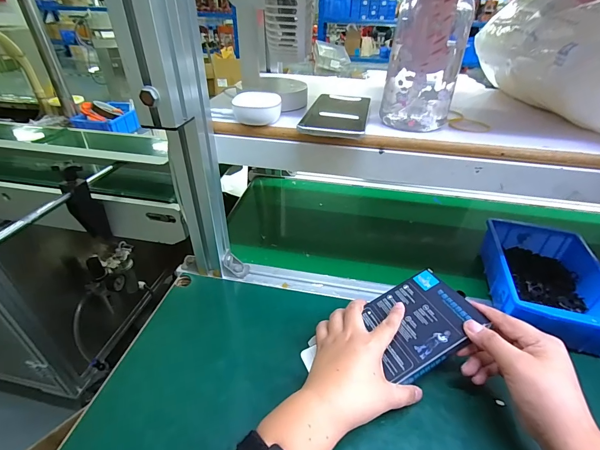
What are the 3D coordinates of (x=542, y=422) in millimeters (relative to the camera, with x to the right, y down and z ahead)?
(205, 167, 266)

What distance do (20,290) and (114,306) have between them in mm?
246

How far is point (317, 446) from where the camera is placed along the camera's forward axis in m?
0.255

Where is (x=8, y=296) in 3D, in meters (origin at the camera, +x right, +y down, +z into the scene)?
(-0.657, 0.161, 0.708)

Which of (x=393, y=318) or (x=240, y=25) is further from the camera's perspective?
(x=240, y=25)

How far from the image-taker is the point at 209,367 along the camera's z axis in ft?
1.203

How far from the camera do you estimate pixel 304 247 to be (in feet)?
3.056

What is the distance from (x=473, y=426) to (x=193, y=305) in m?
0.360

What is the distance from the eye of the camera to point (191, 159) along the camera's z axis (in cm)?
37.0

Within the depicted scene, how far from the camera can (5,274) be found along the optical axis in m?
0.689

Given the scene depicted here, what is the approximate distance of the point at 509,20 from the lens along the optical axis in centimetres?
46.7

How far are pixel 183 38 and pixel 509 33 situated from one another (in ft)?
1.491

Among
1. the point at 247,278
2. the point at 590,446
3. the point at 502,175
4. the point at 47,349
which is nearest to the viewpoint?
the point at 590,446

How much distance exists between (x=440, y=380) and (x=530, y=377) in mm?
107

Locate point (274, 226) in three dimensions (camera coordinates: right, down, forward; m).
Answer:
(-0.071, 0.003, 0.877)

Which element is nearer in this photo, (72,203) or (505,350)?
(505,350)

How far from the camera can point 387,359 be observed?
0.346 meters

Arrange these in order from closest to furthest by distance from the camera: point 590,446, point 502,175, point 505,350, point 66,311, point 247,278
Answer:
point 590,446, point 505,350, point 502,175, point 247,278, point 66,311

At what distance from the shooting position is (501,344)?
1.007 feet

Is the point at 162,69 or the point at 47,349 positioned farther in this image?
the point at 47,349

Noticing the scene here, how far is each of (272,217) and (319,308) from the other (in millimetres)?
444

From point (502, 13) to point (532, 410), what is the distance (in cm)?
55.4

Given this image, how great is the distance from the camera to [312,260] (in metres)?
0.537
